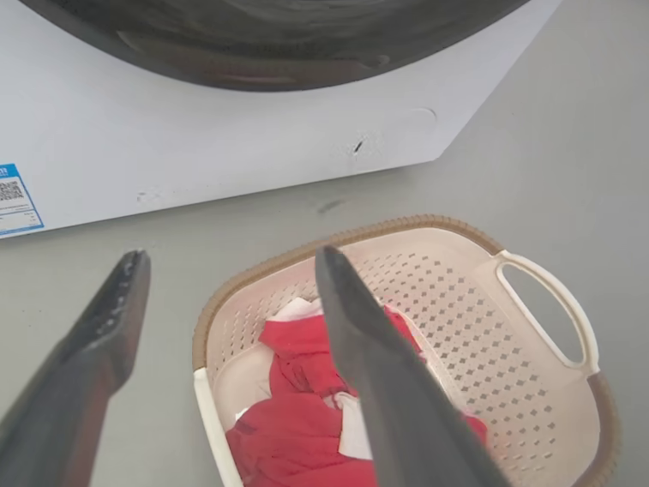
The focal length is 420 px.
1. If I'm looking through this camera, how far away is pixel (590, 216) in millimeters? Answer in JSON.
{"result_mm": 692}
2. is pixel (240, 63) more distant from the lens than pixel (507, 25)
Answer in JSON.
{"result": false}
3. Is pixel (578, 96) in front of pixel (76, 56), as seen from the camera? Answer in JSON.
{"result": false}
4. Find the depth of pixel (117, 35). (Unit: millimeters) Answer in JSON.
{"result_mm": 240}
